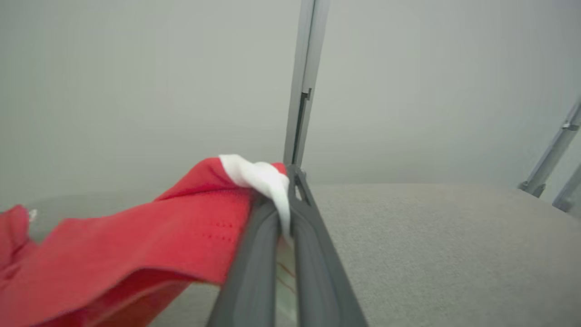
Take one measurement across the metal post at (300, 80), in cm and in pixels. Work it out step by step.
Real size: about 6.3 cm
Edges: (292, 79), (315, 83)
Size in pixels = sqrt((315 - 292)^2 + (83 - 79)^2) = 23 px
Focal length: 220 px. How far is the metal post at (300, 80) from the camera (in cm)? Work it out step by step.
Distance from the camera = focal length * real size / size in pixels = 220 * 6.3 / 23 = 60.3 cm
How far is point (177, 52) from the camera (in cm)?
52.1
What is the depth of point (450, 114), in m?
0.724
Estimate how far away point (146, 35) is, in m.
0.494
